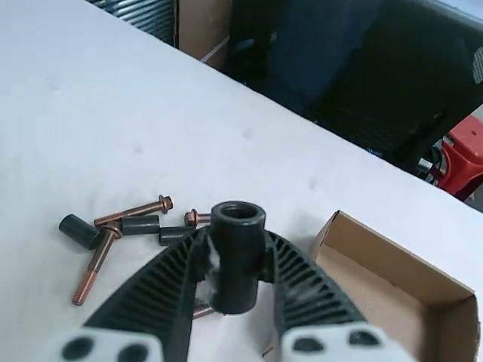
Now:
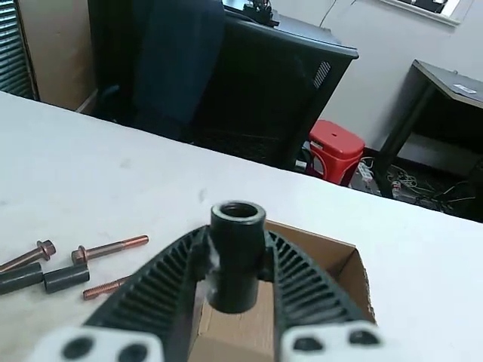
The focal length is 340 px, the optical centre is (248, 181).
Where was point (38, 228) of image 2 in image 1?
[160, 180]
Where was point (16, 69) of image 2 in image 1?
[165, 7]
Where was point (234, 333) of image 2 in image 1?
hidden
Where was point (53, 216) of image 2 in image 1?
[177, 172]
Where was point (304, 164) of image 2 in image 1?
[429, 165]
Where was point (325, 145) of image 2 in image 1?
[458, 143]
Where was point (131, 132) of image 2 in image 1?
[258, 99]
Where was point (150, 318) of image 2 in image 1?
on the gripper
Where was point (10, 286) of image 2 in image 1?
[132, 231]
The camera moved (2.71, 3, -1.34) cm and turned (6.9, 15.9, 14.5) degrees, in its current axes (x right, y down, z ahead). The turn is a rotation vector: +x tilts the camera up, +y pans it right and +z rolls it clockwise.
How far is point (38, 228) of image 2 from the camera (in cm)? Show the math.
Match in image 1: (160, 180)
Lens distortion: small
Corrected for the turn = (160, 180) rotated by (-6.9, -15.9, -14.5) degrees = (56, 262)
Parallax in y = 262 − 228 = 34 px
Pixels from centre = 262 − 181 = 81 px
Depth = (focal length × move down − pixels from centre × move ahead) / parallax = (340 × 3 − 81 × (-1.34)) / 34 = (1020 − (-108.54)) / 34 = 1128.54 / 34 = 33.2 cm
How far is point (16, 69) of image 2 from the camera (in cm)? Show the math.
Match in image 1: (165, 7)
Lens distortion: small
Corrected for the turn = (165, 7) rotated by (-6.9, -15.9, -14.5) degrees = (22, 77)
Parallax in y = 77 − 69 = 8 px, too small to triangulate
Estimated depth ≈ 93.2 cm
